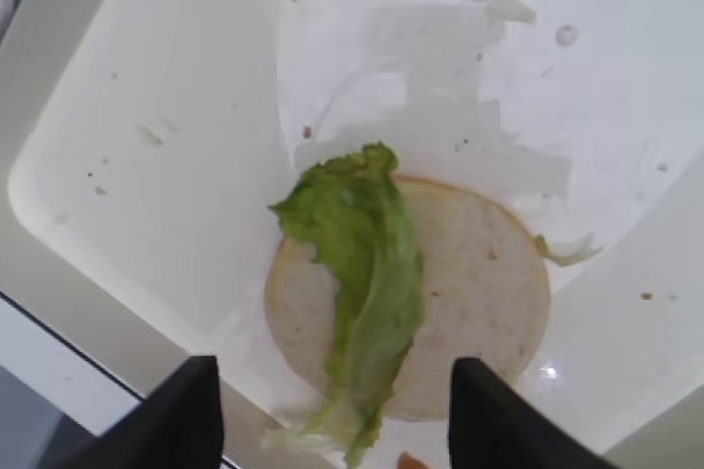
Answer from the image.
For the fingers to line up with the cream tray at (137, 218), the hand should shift 72 millimetres to the left.
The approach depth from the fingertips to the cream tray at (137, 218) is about 97 millimetres.
